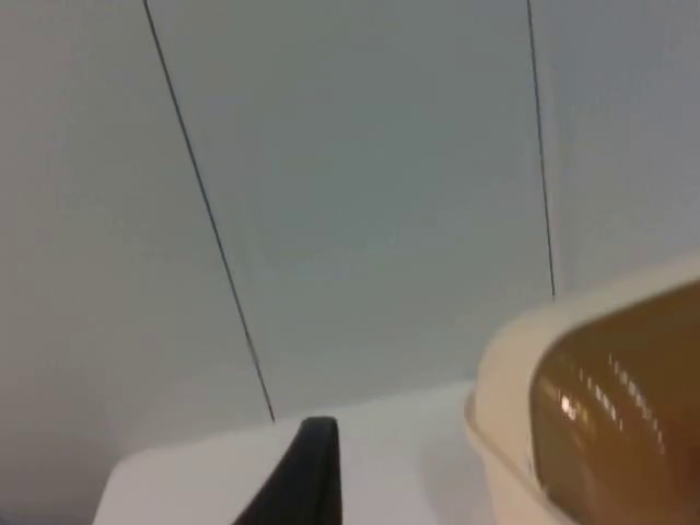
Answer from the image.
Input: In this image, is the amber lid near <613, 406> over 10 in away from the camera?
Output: Yes.
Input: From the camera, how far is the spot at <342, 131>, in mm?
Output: I'd estimate 757 mm.
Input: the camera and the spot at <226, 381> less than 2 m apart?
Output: Yes.
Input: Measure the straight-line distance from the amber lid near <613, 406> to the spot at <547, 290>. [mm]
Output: That's roughly 400 mm.
